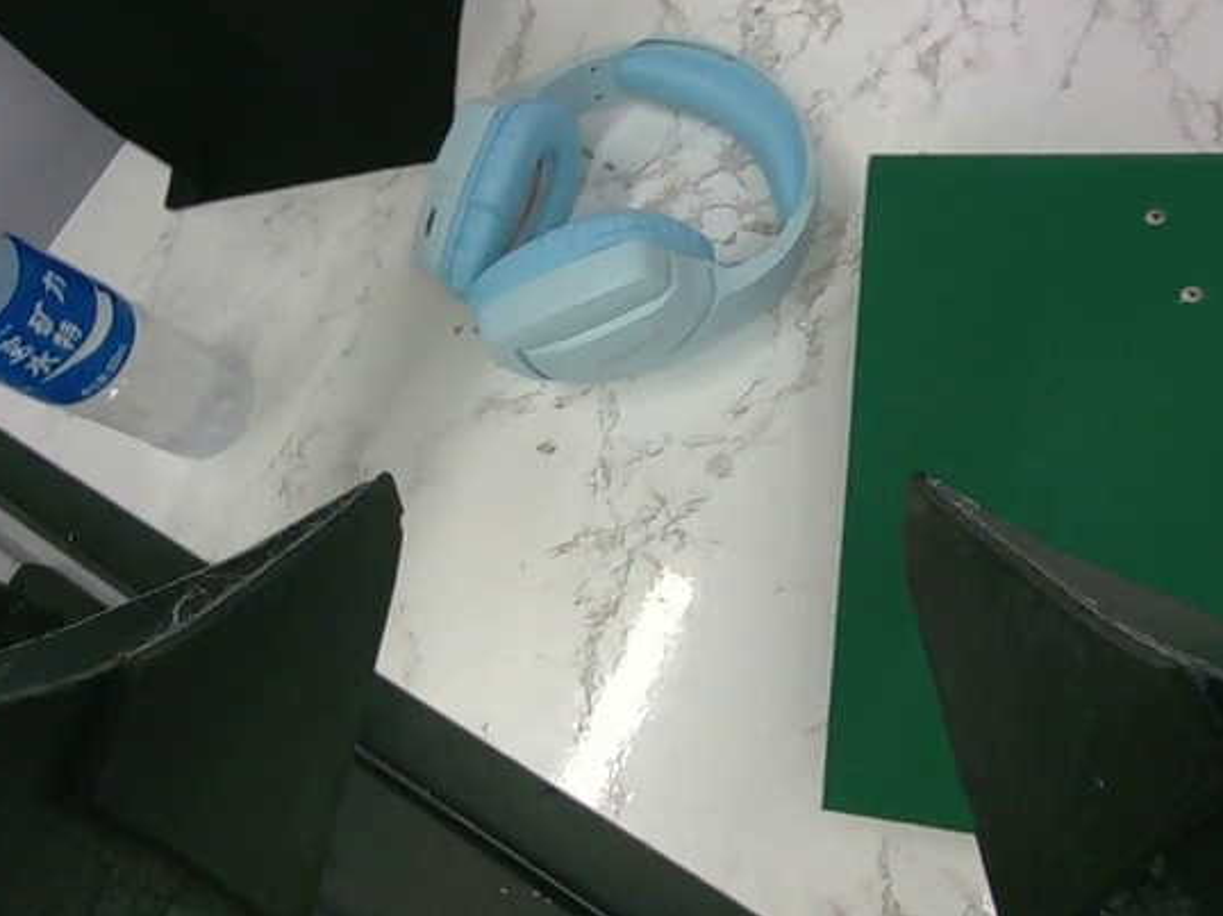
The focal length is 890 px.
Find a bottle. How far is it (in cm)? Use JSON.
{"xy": [30, 321], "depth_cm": 38.8}
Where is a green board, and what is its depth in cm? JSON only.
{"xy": [1126, 348], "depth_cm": 35.8}
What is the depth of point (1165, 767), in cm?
7.1
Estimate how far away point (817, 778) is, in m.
0.382
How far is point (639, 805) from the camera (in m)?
0.396
